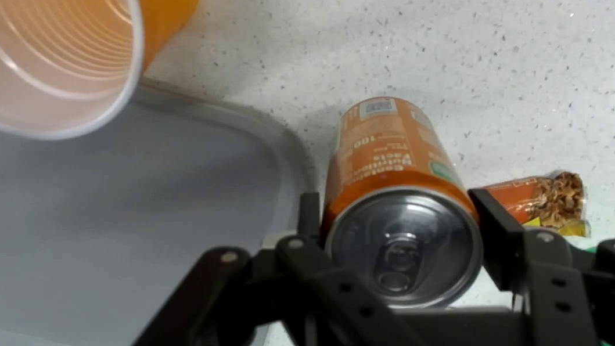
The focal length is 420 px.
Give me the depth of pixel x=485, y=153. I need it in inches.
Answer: 10.8 in
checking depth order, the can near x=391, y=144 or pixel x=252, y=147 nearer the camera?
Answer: The can near x=391, y=144
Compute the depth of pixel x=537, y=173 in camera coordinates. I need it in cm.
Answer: 28.0 cm
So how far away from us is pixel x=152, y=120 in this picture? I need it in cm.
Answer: 28.2 cm
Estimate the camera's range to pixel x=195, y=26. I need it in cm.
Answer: 25.1 cm
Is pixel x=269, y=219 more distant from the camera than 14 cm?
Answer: Yes
